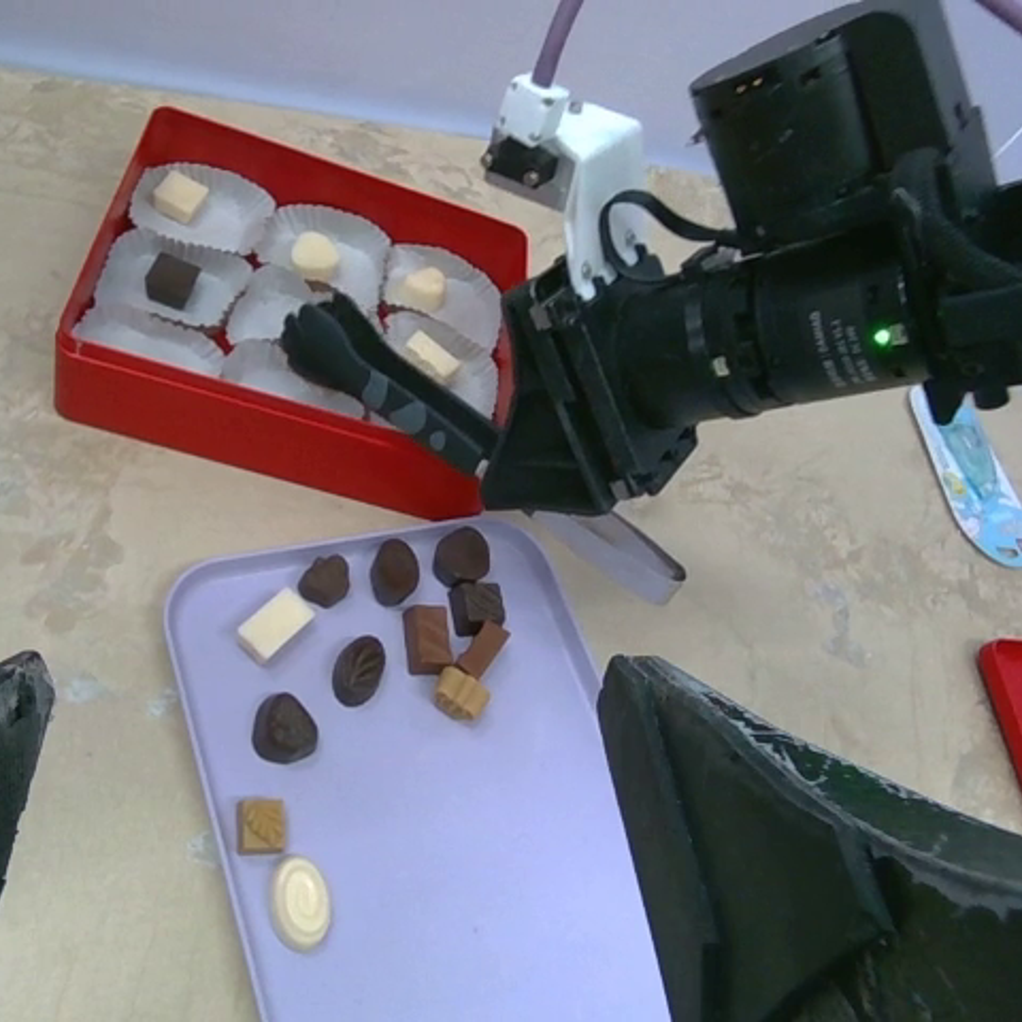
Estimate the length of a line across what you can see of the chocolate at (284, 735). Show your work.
Physical size ≈ 3.3 cm
Edges: (266, 698), (297, 761)
Apparent size = √((297 - 266)² + (761 - 698)²) = 70 px
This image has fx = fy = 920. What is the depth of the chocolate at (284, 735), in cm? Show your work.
Depth = focal length × physical size / apparent size = 920 × 3.3 / 70 = 43.4 cm
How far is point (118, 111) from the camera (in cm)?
62.7
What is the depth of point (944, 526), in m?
0.67
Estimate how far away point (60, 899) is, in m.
0.38
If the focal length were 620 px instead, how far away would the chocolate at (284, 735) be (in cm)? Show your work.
Depth = focal length × physical size / apparent size = 620 × 3.3 / 70 = 29.2 cm
